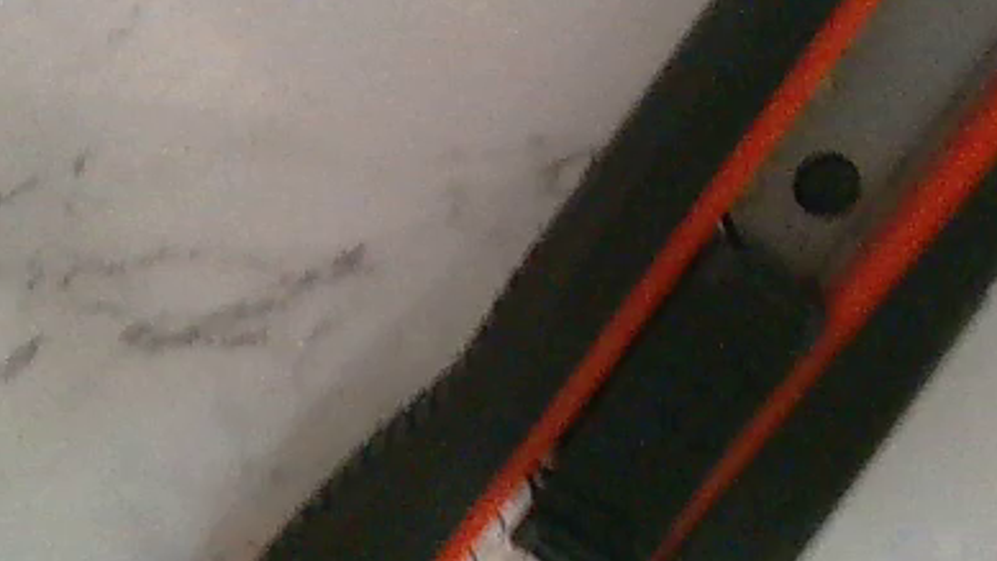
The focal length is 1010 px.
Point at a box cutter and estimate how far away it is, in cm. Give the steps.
Pixel: (547, 546)
Edges: (613, 136), (921, 383)
Apparent span = √((921 - 613)² + (383 - 136)²) = 395 px
True span ≈ 3.3 cm
Distance = focal length × true span / apparent span = 1010 × 3.3 / 395 = 8.4 cm
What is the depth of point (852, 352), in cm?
8.4
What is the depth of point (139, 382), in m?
0.110
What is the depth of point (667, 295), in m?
0.085
